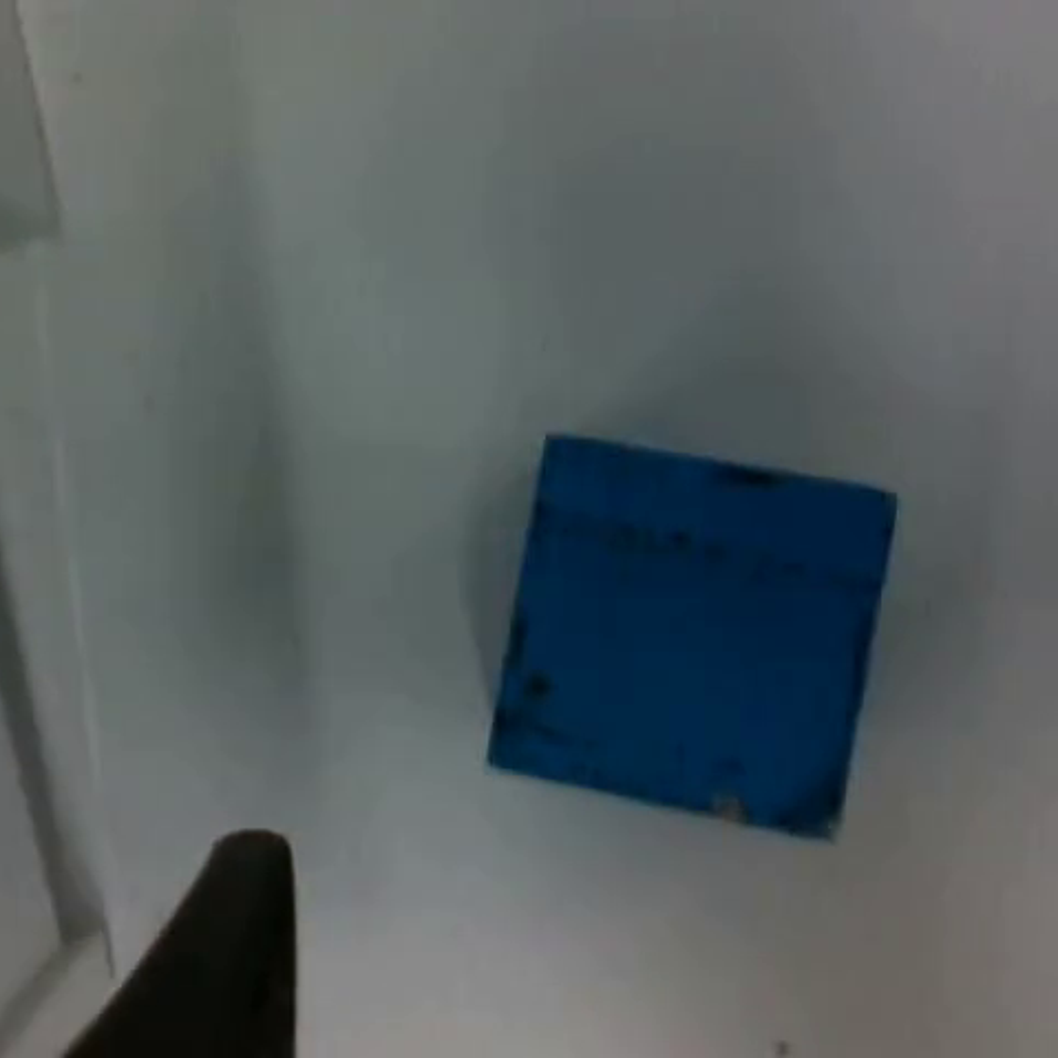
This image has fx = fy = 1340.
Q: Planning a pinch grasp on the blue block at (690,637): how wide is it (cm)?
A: 5.0 centimeters or so.
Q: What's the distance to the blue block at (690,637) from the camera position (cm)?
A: Roughly 19.5 centimeters from the viewpoint.
